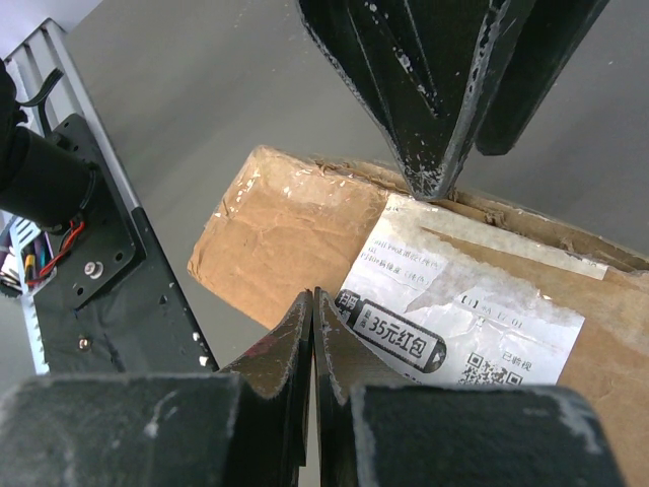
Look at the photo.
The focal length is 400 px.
camera depth of point (x=233, y=342): 0.244 m.
dist point (x=81, y=164) to point (x=76, y=145): 0.051 m.
point (x=624, y=451) camera distance: 0.104 m.
point (x=277, y=256) observed depth: 0.167 m.
distance camera to point (x=599, y=259): 0.124 m.
